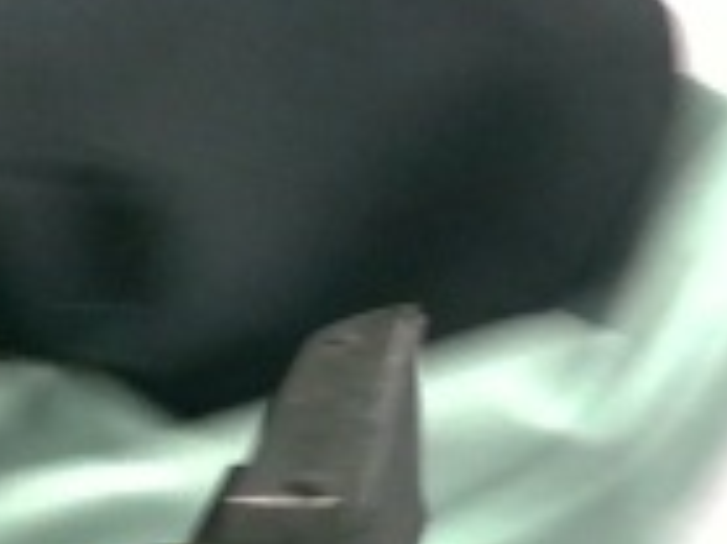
If I'm looking through this camera, how far away is pixel (70, 431)?
(a) 0.339 m (b) 0.203 m
Answer: b
Give the depth of pixel (227, 7) relative to the camera.
(a) 0.387 m (b) 0.216 m
Answer: b
In this picture, how far from the camera is pixel (13, 201)?
(a) 0.437 m (b) 0.207 m
Answer: b
